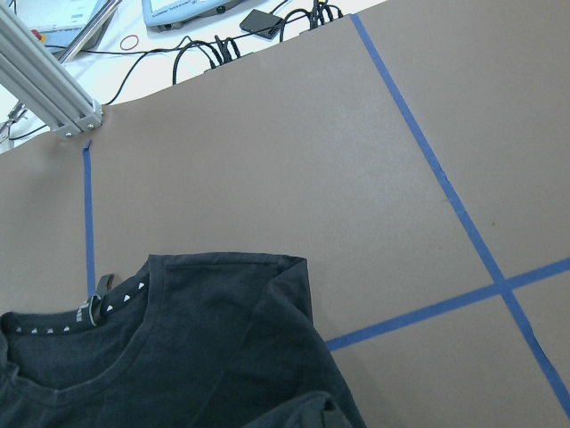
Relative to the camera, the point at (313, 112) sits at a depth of 0.50 m.
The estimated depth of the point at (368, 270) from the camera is 0.40 m.
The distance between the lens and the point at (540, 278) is 0.36 m.
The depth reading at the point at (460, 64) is 0.48 m.
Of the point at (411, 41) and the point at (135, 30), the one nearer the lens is the point at (411, 41).
